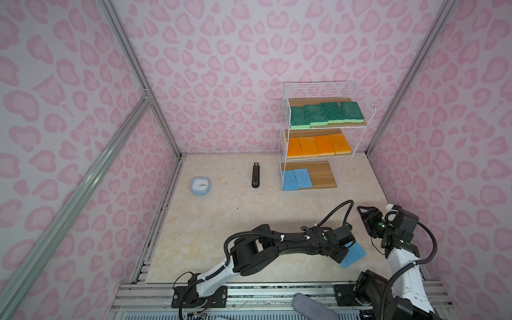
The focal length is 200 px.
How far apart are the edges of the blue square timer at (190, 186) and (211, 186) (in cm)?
10.5
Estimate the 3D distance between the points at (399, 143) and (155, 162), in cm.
125.3
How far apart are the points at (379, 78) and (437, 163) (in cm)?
44.4
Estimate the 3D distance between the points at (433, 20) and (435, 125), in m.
0.39
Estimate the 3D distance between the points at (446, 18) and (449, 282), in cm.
96.7
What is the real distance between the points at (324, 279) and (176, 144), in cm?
105.1
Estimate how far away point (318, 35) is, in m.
0.80
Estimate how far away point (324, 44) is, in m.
0.82
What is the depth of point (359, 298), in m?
0.71
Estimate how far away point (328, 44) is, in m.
0.82
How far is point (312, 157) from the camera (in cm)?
87.5
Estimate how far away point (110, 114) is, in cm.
73.9
